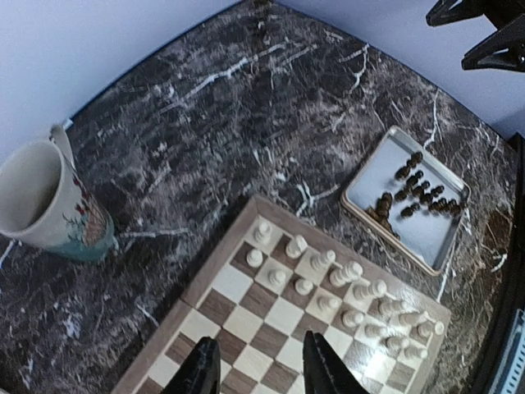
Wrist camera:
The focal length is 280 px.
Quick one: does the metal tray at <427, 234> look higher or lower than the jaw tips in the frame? Higher
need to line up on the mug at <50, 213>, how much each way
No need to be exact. Left by 16cm, then up by 0cm
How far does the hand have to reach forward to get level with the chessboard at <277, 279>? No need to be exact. About 15cm
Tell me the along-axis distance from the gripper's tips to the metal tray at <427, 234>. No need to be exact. About 22cm
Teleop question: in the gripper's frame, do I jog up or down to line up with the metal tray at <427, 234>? Down
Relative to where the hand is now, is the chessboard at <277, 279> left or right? Right
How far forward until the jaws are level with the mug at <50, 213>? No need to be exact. About 10cm
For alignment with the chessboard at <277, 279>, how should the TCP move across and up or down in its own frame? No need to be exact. Right by 2cm, then down by 10cm
